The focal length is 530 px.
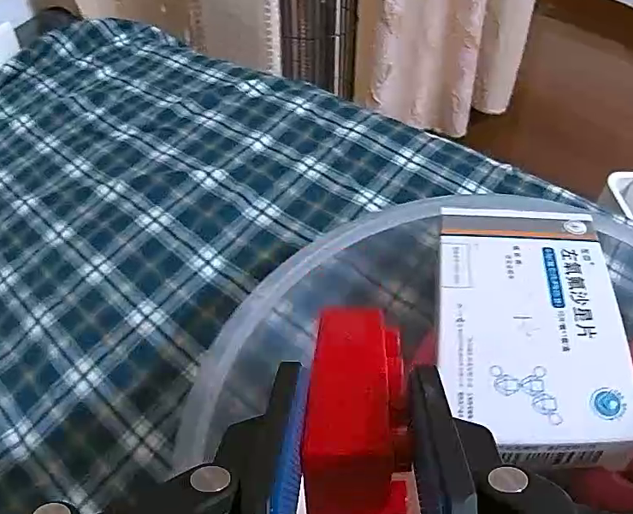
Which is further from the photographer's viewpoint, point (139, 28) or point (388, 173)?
point (139, 28)

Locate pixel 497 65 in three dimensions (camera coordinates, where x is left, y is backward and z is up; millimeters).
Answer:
(-487, -1303, 520)

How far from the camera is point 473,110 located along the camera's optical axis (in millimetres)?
1519

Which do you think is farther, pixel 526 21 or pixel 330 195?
pixel 526 21

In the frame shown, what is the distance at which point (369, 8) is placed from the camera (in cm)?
77.4

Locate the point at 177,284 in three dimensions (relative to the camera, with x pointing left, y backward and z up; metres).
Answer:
(0.062, -0.228, -0.012)

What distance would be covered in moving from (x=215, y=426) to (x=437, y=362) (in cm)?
7.1

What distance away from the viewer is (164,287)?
22.7 centimetres

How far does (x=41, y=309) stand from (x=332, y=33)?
52.6 centimetres

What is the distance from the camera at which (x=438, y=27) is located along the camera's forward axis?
1.085 meters

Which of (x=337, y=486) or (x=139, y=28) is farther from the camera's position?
(x=139, y=28)

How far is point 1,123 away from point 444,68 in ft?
3.611

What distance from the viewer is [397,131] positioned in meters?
0.290

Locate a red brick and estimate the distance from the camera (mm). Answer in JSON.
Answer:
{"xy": [352, 432], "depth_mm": 101}

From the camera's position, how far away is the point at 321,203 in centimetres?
25.7

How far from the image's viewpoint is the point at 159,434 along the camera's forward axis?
184mm

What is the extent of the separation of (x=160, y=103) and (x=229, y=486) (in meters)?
0.290

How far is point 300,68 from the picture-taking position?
0.628 metres

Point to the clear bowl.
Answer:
(250, 346)
